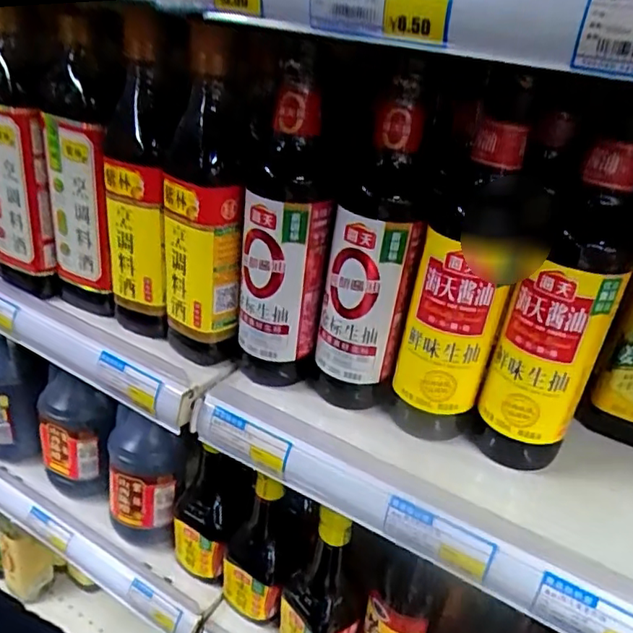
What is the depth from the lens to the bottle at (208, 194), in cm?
45.0
